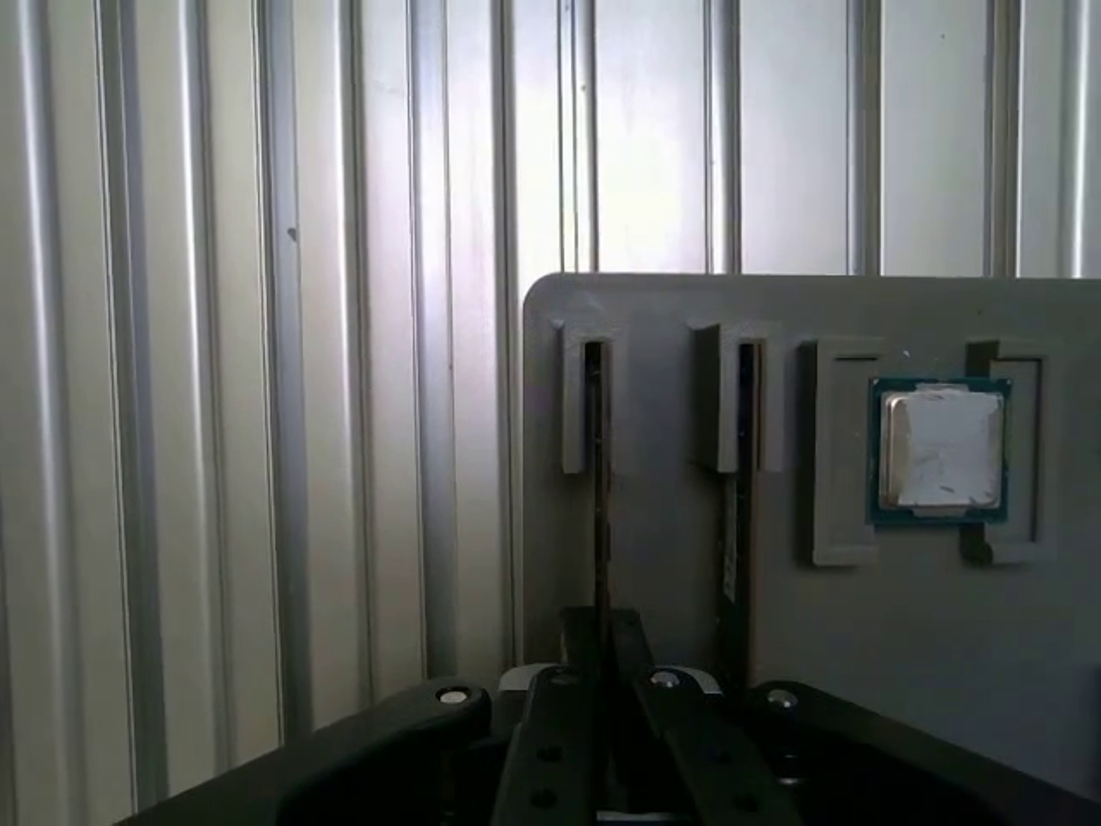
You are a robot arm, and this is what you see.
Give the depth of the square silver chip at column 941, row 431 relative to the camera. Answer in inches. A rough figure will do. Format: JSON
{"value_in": 7}

